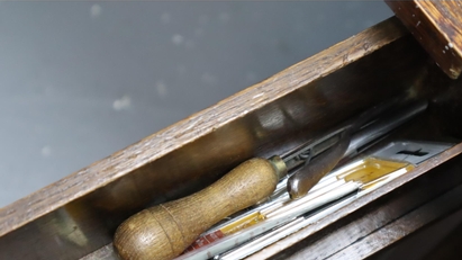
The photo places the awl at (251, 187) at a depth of 20.3 in.
